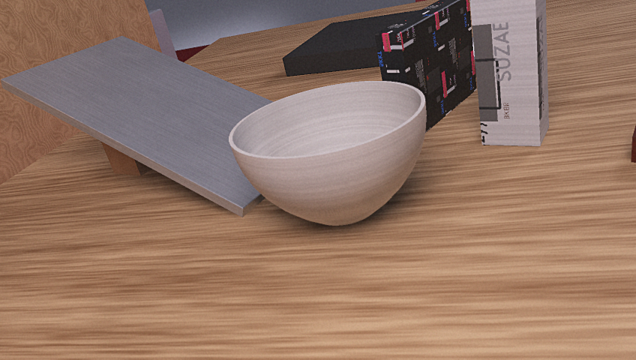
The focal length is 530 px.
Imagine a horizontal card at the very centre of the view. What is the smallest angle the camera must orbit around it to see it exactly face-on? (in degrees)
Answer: 65
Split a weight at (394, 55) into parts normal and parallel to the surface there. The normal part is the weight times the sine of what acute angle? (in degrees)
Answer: 0
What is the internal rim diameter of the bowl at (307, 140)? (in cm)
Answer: 11
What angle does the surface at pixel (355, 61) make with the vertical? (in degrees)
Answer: 0
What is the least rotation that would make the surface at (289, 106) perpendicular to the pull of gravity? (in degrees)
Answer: 87
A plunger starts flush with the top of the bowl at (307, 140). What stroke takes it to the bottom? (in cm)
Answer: 6
